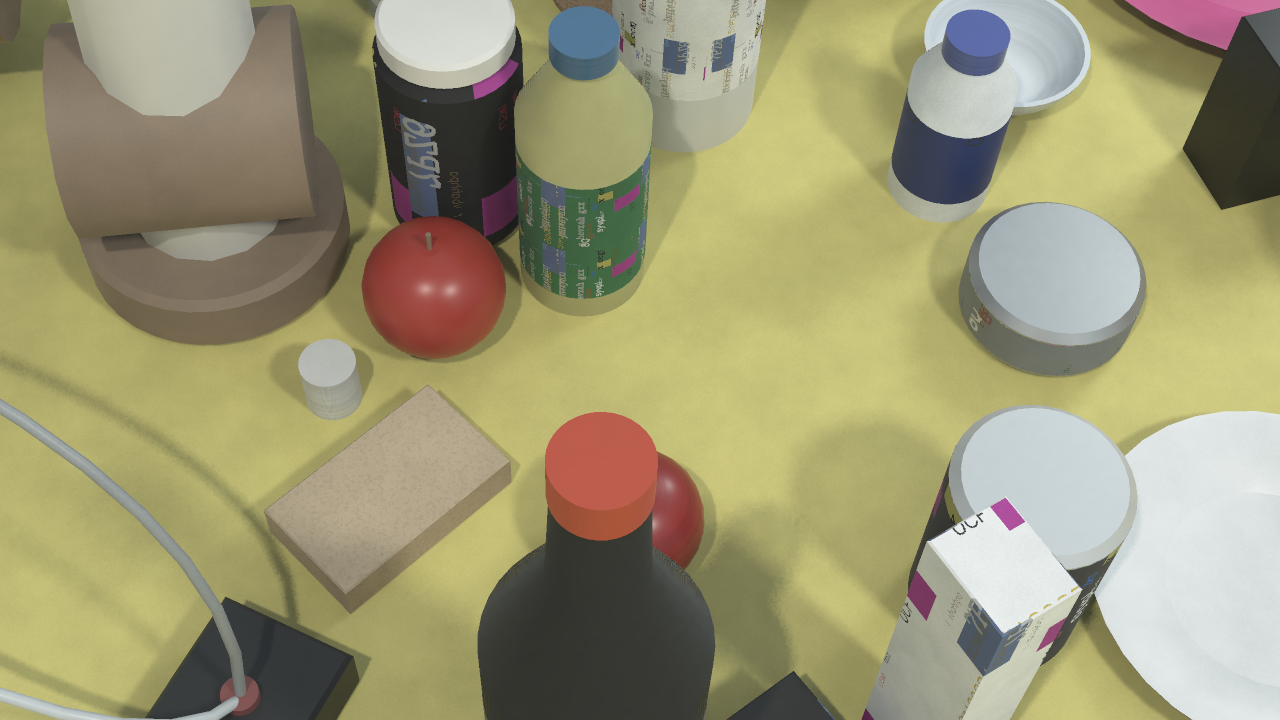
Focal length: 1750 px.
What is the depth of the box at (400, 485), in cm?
78.0
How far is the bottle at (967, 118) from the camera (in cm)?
84.1
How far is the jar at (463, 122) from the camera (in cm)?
80.2
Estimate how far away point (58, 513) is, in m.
0.79
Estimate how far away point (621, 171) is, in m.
0.77
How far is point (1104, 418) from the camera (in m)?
0.83
